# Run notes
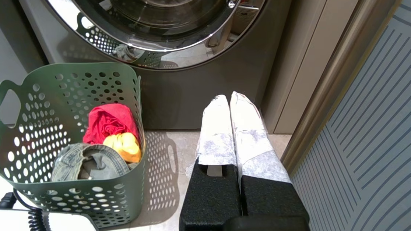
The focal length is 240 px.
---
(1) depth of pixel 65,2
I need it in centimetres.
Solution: Estimated at 53.1 cm.
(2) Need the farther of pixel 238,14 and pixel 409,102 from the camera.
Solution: The farther one is pixel 238,14.
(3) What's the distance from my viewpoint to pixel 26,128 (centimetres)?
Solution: I'd estimate 53.9 cm.
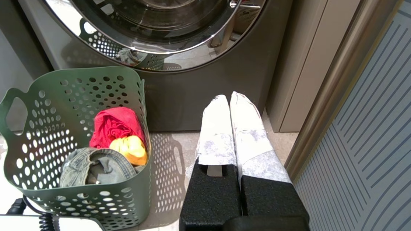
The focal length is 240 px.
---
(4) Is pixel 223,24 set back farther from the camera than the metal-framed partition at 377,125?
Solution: Yes.
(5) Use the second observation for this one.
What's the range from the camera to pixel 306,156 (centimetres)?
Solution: Maybe 44.5 cm.
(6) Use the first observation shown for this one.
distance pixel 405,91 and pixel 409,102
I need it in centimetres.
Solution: That's roughly 1.3 cm.
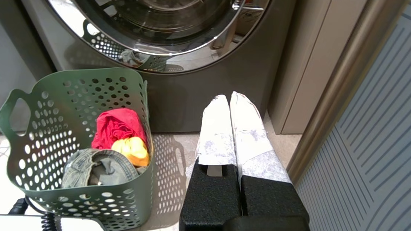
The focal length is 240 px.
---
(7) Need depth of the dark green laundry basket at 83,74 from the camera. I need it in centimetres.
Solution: Roughly 65.5 cm.
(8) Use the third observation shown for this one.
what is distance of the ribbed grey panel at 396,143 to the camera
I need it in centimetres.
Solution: Close to 26.3 cm.
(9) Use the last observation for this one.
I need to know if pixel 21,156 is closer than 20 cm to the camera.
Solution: No.
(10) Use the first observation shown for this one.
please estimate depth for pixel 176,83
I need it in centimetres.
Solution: 71.4 cm.
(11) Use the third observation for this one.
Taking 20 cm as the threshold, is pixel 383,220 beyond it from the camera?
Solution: Yes.
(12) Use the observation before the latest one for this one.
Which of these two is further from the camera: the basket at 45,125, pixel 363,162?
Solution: The basket at 45,125 is more distant.
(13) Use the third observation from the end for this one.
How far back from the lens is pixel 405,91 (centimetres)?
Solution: The camera is 24.3 cm from pixel 405,91.
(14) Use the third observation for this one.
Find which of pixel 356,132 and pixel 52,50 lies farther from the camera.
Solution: Pixel 52,50 is the farther one.
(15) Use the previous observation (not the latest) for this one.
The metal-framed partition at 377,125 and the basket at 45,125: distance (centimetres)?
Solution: Around 70.3 cm.
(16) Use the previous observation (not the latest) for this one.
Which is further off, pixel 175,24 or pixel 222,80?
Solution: Probably pixel 222,80.
